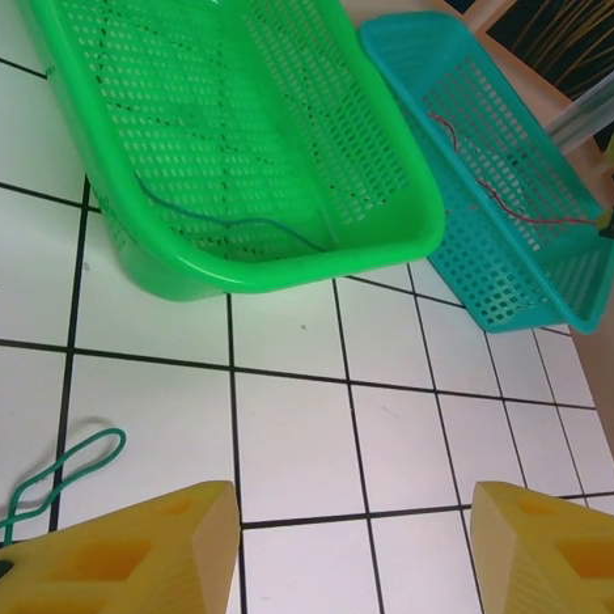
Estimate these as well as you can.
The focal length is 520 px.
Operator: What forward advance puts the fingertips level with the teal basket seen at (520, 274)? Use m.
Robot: 0.375
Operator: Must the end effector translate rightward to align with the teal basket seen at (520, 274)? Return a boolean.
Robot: True
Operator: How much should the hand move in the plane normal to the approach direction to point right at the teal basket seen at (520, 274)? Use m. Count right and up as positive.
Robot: [0.155, -0.103]
